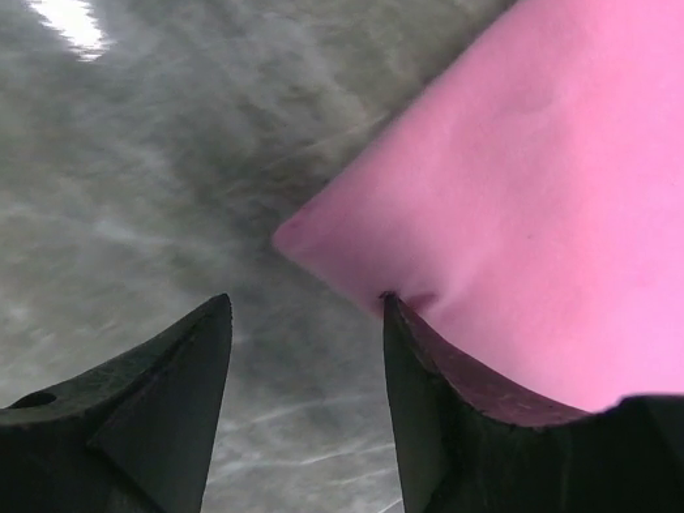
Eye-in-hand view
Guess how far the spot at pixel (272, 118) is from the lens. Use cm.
approximately 13.6 cm
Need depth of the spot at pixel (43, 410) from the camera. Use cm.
approximately 6.8 cm
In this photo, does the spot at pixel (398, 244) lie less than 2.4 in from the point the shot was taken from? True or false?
false
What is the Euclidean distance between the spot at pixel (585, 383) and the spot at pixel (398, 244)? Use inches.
approximately 3.5 in
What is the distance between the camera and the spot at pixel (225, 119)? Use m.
approximately 0.134 m
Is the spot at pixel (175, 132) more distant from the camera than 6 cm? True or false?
true
